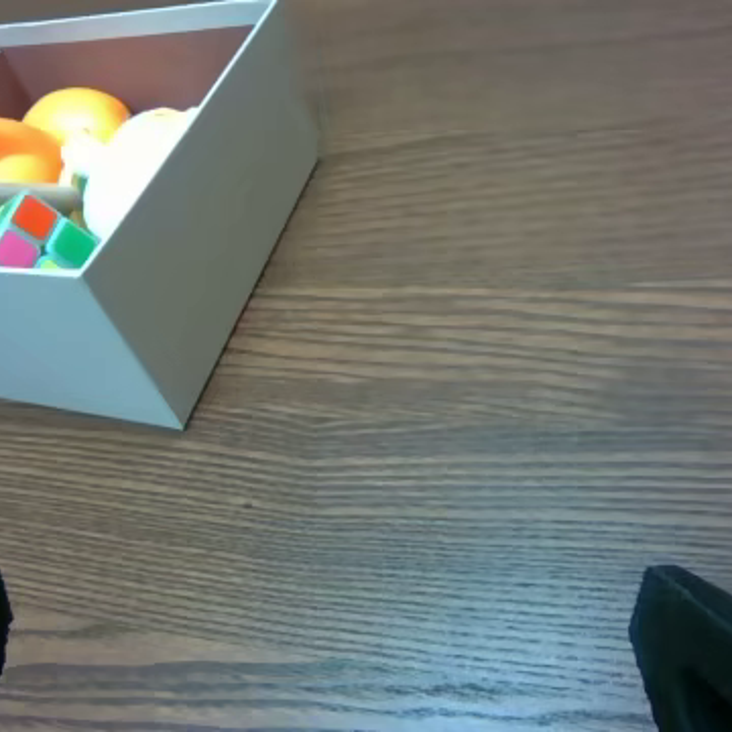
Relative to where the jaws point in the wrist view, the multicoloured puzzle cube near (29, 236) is 0.6 cm up.
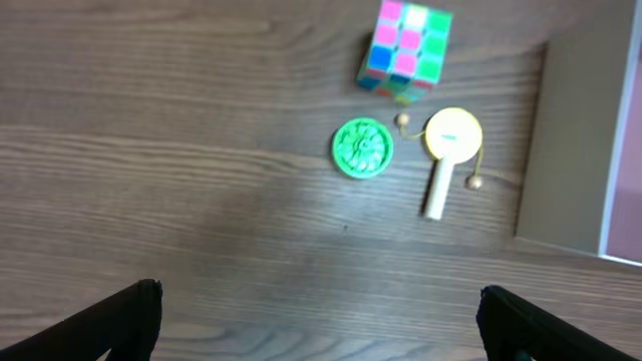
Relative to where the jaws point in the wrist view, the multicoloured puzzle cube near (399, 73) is 3.7 cm up.
